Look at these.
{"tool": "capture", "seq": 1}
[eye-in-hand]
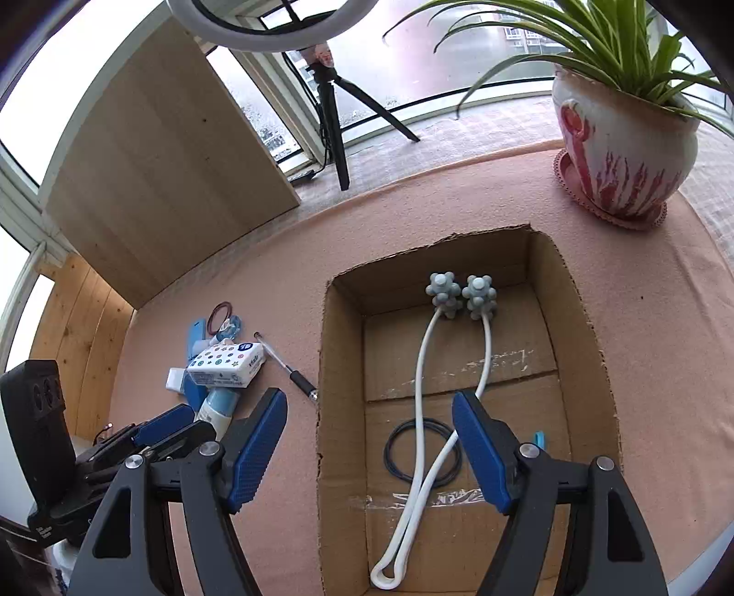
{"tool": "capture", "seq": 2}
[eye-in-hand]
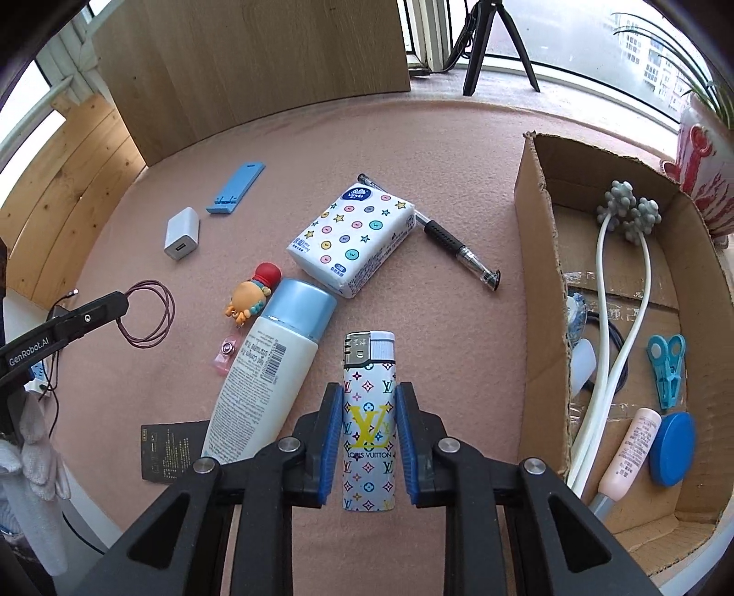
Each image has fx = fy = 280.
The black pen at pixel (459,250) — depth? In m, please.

0.175

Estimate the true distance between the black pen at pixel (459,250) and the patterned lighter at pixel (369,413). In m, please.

0.120

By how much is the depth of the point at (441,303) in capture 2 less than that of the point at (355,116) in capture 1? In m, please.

0.257

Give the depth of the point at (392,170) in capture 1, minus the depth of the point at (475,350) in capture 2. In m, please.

0.211

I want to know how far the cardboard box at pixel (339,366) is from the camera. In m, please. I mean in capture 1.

0.203

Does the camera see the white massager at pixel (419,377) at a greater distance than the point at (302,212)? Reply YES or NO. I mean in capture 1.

NO

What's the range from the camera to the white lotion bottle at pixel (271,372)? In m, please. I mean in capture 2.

0.147

